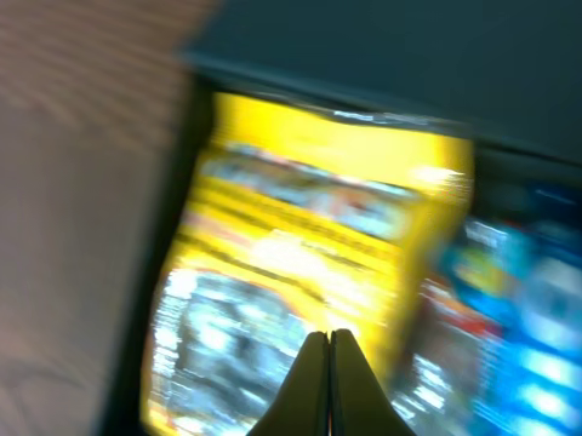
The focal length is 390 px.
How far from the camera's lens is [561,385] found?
12.4 cm

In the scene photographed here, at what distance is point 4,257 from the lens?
34.2cm

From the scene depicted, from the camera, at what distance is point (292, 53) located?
141 millimetres

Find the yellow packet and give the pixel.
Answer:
(302, 279)

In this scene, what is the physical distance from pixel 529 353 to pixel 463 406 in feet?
0.121

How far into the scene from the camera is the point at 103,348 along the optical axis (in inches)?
11.64

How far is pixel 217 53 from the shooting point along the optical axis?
15.2cm

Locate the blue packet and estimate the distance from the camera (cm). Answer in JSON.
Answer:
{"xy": [546, 302], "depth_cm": 12.9}

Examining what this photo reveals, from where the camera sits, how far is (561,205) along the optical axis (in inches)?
5.19

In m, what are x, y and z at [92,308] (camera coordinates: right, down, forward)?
(-0.144, 0.066, 0.300)

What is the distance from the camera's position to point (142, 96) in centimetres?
27.4

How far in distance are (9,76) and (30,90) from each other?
0.095 ft

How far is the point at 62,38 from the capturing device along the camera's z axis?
1.007ft

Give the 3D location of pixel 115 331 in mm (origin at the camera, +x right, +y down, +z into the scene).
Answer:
(-124, 81, 290)

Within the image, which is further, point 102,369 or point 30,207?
point 30,207

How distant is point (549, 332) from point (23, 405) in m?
0.386

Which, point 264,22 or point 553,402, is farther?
point 264,22
